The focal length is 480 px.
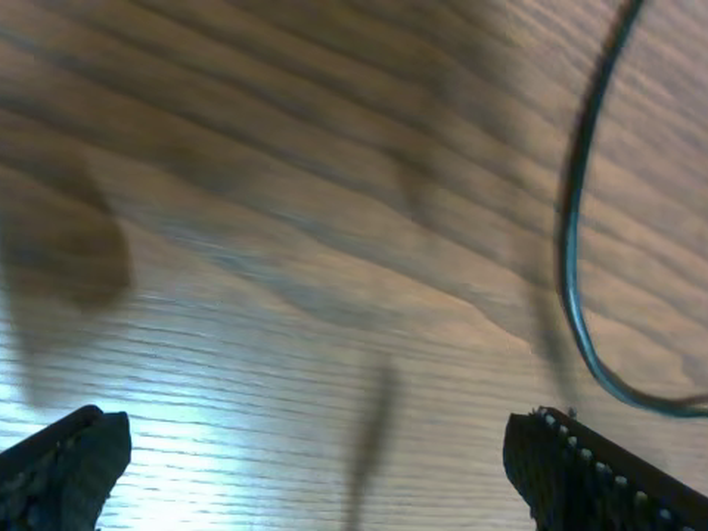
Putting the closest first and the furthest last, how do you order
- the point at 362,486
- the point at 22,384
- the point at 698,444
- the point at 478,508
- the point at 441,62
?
the point at 22,384
the point at 441,62
the point at 362,486
the point at 478,508
the point at 698,444

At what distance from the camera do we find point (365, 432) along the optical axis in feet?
0.496

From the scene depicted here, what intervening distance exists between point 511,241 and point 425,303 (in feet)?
0.113

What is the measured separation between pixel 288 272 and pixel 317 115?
1.64 inches

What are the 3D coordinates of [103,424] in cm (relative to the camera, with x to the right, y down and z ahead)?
(-5.0, 3.2, 9.2)

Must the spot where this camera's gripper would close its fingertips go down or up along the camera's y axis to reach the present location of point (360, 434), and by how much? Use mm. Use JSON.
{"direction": "down", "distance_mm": 19}

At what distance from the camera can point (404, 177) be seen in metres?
0.136

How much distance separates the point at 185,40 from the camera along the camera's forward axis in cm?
10.7

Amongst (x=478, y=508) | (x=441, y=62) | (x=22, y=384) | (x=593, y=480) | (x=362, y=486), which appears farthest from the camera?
(x=478, y=508)

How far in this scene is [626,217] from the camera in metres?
0.172

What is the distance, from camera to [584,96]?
6.03 inches

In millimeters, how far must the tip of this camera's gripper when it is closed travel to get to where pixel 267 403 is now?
45

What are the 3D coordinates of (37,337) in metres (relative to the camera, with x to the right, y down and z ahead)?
(-0.076, 0.017, 0.109)

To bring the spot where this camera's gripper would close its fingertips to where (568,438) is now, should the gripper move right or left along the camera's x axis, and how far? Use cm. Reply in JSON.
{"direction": "right", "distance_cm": 4.4}

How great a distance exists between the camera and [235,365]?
0.424ft

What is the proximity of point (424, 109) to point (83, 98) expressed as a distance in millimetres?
85

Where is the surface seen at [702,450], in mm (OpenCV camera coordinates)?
(155, 83, 224)

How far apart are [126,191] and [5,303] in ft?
0.124

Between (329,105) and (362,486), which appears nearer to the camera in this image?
(329,105)

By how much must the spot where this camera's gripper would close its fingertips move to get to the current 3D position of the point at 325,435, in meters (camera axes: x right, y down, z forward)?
(-0.001, 0.018, 0.051)

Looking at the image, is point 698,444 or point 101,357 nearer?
point 101,357

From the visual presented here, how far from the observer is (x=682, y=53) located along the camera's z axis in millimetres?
164

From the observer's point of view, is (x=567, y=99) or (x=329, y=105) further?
(x=567, y=99)

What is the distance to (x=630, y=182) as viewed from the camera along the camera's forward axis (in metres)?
0.169

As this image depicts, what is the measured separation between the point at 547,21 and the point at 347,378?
12.0 cm

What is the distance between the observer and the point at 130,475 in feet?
0.410

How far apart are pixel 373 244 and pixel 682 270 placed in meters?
0.130
